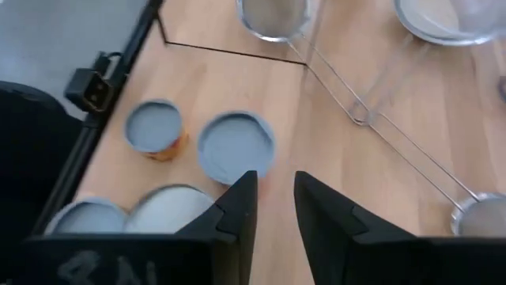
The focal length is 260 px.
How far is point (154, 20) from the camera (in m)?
0.449
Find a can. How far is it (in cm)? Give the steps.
Position in the image: (155, 131)
Edge pixels: (144, 102), (165, 160)
Apparent size = √((165 − 144)² + (160 − 102)²) = 62 px
Physical size ≈ 7.0 cm
Depth = focal length × physical size ÷ apparent size = 260 × 7.0 ÷ 62 = 29.4 cm
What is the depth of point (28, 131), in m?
0.408
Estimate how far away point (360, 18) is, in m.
0.439
